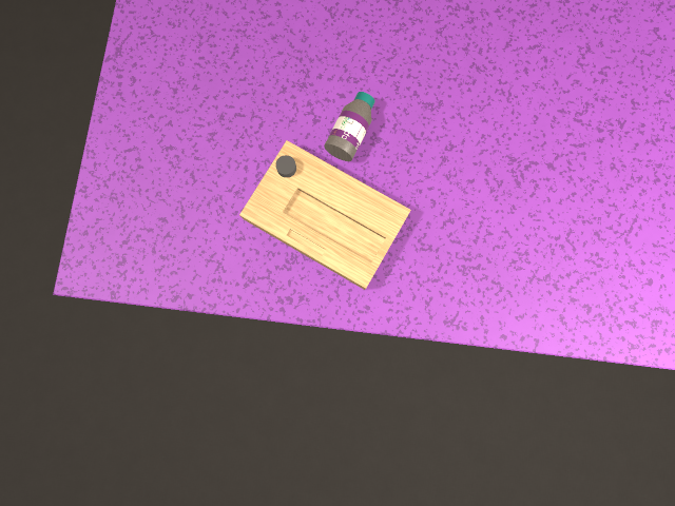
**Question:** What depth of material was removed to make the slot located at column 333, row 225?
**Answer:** 0.4 inches.

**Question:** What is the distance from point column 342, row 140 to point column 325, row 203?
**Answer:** 3.7 inches.

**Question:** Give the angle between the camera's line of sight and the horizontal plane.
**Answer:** 81°.

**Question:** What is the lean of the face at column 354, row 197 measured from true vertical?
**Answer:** 90°.

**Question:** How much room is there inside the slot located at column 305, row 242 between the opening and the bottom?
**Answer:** 0.2 inches.

